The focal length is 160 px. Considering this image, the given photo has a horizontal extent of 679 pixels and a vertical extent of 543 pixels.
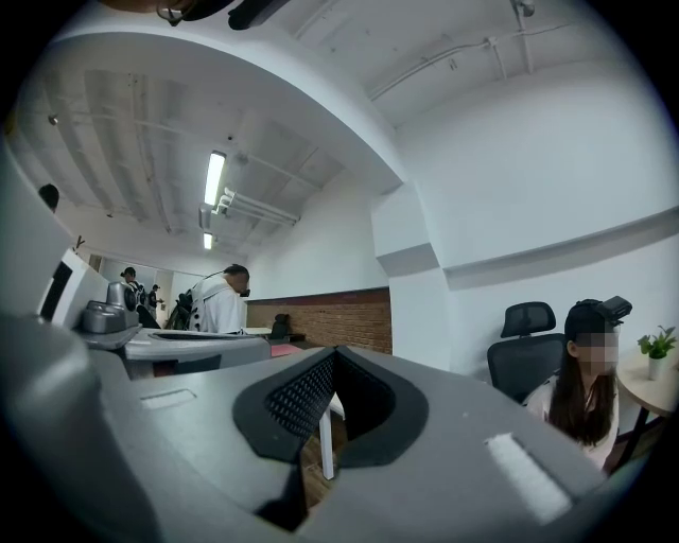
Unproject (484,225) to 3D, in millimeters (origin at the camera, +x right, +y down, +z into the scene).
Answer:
(904, -281, 787)

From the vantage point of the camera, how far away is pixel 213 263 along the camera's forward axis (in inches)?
173.52

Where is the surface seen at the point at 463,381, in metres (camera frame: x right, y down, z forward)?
(0.055, 0.050, 0.052)

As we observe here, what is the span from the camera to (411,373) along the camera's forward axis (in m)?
0.07

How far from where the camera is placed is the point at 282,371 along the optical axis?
6.9 cm

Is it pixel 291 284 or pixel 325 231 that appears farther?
pixel 291 284

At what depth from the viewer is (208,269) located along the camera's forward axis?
4256 mm

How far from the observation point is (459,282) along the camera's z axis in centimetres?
98.6

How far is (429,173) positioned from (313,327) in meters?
2.17

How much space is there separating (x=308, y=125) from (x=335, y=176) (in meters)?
1.54

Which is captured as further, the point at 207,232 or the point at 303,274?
the point at 207,232

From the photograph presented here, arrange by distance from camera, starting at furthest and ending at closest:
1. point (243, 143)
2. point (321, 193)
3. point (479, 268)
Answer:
point (321, 193), point (243, 143), point (479, 268)

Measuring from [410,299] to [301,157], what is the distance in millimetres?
2115

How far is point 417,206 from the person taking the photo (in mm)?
966

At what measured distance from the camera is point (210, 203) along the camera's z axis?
198.7 cm

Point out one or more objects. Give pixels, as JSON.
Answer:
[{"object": "white counter leg", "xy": [327, 447]}]

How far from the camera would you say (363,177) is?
1045 millimetres

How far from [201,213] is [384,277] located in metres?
3.08
